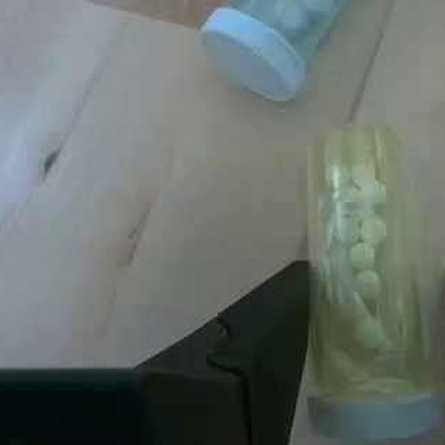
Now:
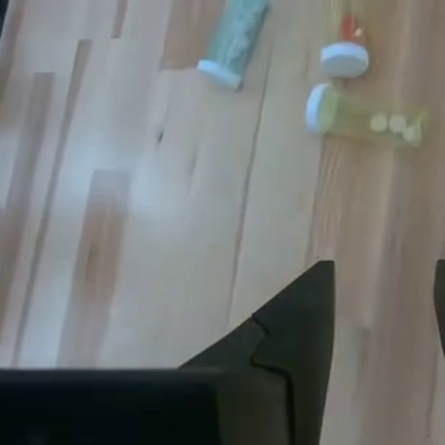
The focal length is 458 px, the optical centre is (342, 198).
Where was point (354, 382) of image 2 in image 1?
out of view
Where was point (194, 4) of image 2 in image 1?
out of view
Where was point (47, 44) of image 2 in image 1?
out of view
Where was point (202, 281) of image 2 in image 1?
out of view
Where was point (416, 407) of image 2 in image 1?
out of view
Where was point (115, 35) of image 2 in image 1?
out of view
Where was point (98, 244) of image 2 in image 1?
out of view
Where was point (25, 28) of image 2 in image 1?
out of view
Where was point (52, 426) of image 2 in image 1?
on the gripper
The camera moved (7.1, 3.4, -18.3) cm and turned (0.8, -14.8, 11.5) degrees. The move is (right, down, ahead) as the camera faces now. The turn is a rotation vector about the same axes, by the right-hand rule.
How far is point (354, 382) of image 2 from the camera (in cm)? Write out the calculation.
In image 1: out of view, so can't triangulate
Depth by eye ≈ 23.7 cm
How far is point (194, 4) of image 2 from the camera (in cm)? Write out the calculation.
In image 1: out of view, so can't triangulate
Depth by eye ≈ 31.8 cm
